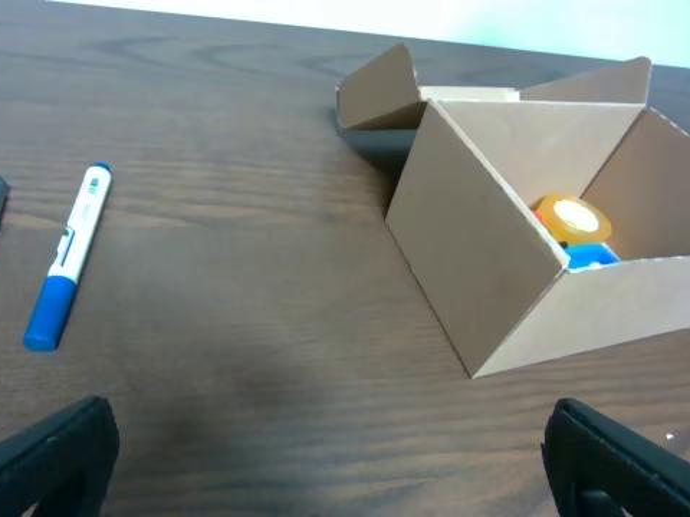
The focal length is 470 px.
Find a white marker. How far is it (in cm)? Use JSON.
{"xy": [59, 286], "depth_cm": 24.1}
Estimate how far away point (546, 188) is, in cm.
38.1
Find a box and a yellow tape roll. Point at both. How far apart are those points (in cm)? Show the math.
Box: at (568, 135), depth ≈ 34.3 cm
Yellow tape roll: at (574, 221), depth ≈ 35.9 cm
Difference across the image ≈ 6.4 cm
Depth difference = 35.9 - 34.3 = 1.6 cm
Distance = √(difference across the image² + depth difference²) = √(6.4² + 1.6²) = 6.6 cm
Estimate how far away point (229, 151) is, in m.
0.372
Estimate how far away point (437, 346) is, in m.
0.279
